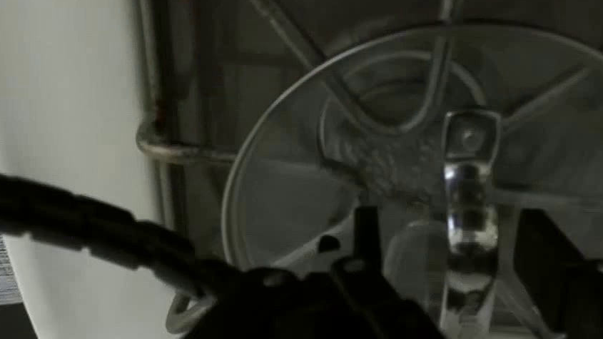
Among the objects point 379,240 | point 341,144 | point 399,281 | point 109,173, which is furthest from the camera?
point 109,173

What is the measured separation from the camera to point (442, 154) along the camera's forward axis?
0.559 ft

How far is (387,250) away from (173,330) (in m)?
0.111

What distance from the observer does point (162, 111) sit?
0.223 metres

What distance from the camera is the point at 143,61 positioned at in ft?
0.713

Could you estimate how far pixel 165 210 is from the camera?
25.3cm

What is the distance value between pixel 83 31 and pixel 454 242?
15.9 centimetres

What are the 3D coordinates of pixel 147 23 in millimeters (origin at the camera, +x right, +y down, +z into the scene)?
(-58, -55, 208)

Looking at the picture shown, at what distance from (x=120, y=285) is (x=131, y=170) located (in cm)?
7.2

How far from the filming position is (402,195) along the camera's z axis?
7.73 inches

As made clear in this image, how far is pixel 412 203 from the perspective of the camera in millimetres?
197

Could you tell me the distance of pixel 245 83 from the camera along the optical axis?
0.227 meters

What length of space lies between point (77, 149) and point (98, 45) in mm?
50

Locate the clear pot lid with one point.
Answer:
(564,135)

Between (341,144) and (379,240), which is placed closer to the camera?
(379,240)

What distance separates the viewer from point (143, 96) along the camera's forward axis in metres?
0.223

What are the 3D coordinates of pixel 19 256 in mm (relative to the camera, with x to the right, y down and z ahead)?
(-135, 43, 267)

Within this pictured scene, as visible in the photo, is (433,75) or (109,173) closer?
(433,75)
